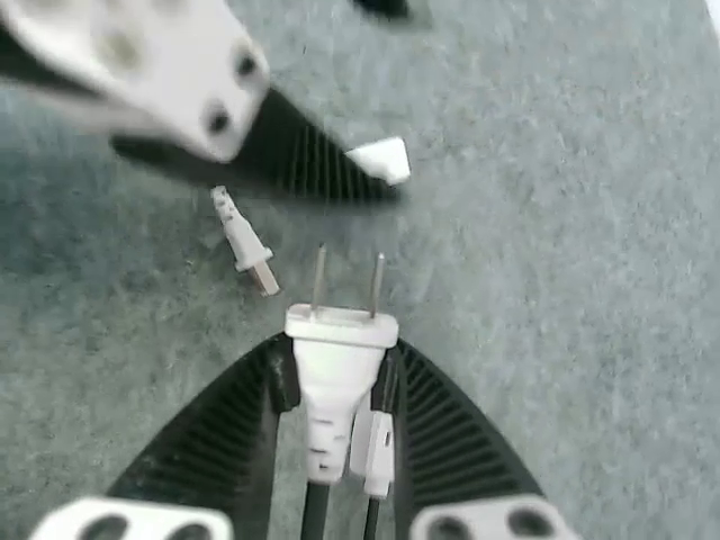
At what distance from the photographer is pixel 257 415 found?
0.099 m

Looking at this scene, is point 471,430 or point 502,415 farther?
point 502,415

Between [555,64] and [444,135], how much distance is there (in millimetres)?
99

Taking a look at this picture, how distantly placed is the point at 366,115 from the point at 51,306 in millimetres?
175

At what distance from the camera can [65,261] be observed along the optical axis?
21.7 centimetres

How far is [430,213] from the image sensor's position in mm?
282

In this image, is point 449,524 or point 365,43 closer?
point 449,524

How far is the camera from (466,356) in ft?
0.922

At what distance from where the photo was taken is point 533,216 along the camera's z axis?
12.06 inches

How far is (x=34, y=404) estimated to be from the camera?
0.683 feet

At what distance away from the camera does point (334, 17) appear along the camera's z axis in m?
0.273

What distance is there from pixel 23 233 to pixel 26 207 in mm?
11

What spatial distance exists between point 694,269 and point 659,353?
0.068 meters

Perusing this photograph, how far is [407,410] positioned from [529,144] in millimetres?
250

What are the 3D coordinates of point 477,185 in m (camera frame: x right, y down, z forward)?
(0.062, -0.050, 0.294)

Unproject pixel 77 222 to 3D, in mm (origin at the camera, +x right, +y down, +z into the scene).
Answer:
(-127, -21, 220)

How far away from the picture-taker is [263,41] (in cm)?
25.7

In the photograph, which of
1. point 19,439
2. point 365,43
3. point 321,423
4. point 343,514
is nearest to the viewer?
point 321,423

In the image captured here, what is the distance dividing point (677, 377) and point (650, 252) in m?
0.084

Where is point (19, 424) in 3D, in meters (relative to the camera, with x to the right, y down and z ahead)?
(-0.142, 0.063, 0.205)

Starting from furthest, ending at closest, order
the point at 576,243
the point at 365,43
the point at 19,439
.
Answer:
the point at 576,243, the point at 365,43, the point at 19,439

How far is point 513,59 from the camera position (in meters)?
0.313

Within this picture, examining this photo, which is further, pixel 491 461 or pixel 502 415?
pixel 502 415
